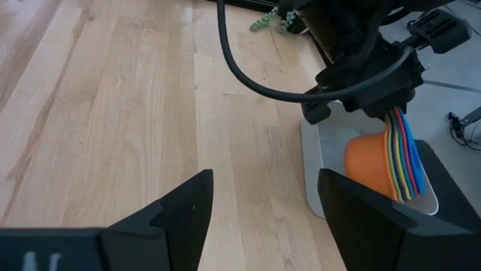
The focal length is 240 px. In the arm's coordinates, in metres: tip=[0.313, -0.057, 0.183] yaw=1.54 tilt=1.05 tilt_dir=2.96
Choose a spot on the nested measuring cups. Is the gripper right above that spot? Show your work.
Nested measuring cups: at (379, 169)
Going straight down, the gripper lands at: (204, 265)
Offset right in the picture ≈ 0.189 m
Offset up in the picture ≈ 0.097 m
Picture right, in the arm's axes = (cos(yaw), sin(yaw)) = (cos(1.54), sin(1.54)) = (0.031, 1.000)
Picture up, in the arm's axes = (-sin(yaw), cos(yaw)) = (-1.000, 0.031)
Move = offset right * picture right + offset up * picture up = 0.189 * (0.031, 1.000) + 0.097 * (-1.000, 0.031) = (-0.091, 0.192) m
Goal = tip + move = (0.313, -0.057) + (-0.091, 0.192) = (0.222, 0.135) m
Length of the move = sqrt((-0.091)^2 + 0.192^2) = 0.212 m
Lined up (within 0.02 m)? 0.212 >= 0.02, so no
